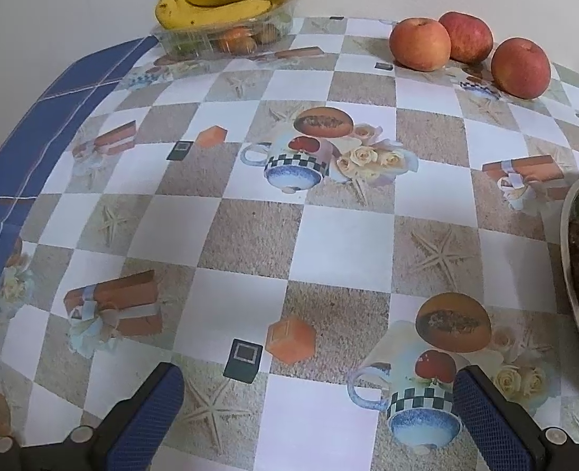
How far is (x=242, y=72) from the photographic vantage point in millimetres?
352

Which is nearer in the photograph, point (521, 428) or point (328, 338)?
point (521, 428)

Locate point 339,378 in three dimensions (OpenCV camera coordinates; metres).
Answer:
(0.029, 0.083, 0.174)

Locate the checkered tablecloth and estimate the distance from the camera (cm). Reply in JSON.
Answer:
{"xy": [257, 226], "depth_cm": 23.8}

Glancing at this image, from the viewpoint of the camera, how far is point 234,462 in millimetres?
154

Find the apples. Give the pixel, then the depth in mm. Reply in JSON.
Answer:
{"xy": [520, 68], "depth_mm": 266}

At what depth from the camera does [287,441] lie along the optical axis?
159 millimetres

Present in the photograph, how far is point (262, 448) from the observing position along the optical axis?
15.8 centimetres

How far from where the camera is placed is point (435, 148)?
0.261 m

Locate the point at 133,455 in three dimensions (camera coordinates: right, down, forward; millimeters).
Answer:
(-44, 57, 65)

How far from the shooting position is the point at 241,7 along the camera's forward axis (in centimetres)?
33.9

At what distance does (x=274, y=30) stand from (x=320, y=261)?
33.0 centimetres

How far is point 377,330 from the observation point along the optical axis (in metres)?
0.188

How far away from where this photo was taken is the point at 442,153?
0.843ft

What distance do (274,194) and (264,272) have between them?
66 millimetres

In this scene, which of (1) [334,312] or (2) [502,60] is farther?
(2) [502,60]

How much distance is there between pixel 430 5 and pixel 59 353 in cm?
61.7

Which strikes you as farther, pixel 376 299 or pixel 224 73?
pixel 224 73

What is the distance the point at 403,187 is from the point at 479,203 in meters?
0.065
